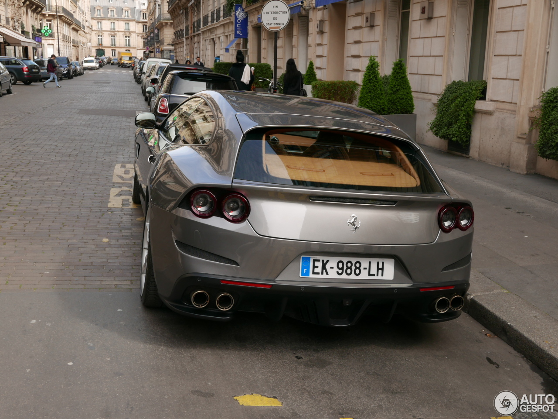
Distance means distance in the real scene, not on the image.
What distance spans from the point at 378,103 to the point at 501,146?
10.4 ft

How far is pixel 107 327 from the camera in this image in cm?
415

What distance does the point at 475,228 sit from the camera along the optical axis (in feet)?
22.2

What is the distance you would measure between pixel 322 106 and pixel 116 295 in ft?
6.84

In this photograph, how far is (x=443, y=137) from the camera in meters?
12.6

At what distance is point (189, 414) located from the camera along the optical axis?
3.12m

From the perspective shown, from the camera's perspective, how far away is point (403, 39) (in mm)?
16266

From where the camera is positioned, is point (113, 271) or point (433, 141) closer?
point (113, 271)

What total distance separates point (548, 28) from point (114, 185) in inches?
276

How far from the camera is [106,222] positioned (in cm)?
686

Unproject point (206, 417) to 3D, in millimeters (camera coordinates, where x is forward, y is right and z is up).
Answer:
(3100, -350, -1010)

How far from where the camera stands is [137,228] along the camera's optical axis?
262 inches

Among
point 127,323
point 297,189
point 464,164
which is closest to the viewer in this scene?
point 297,189

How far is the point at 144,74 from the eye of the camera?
33.1 m

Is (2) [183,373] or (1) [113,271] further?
(1) [113,271]

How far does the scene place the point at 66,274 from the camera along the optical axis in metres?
5.15

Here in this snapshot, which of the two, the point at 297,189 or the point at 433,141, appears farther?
the point at 433,141

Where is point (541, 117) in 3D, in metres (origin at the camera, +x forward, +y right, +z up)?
(9.62, 3.95, 1.38)

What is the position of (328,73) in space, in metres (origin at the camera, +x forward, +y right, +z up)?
(21.12, 1.62, 4.50)

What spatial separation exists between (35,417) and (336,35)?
19.5 meters

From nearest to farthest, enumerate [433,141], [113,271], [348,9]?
[113,271] → [433,141] → [348,9]

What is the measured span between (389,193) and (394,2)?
45.3ft

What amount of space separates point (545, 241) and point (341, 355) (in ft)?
11.4
